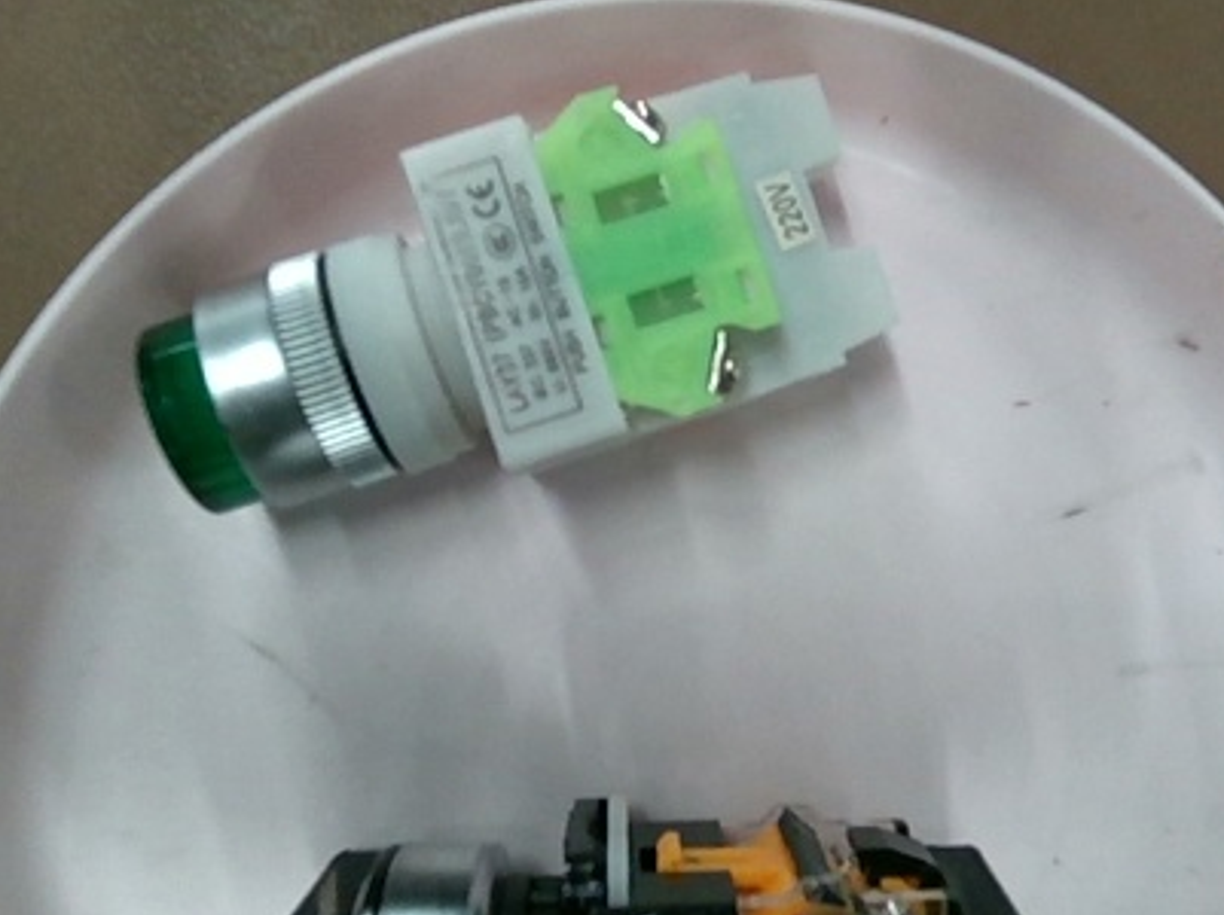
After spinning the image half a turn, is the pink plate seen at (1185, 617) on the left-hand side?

Yes.

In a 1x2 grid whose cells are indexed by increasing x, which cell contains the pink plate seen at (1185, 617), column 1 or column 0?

Column 1.

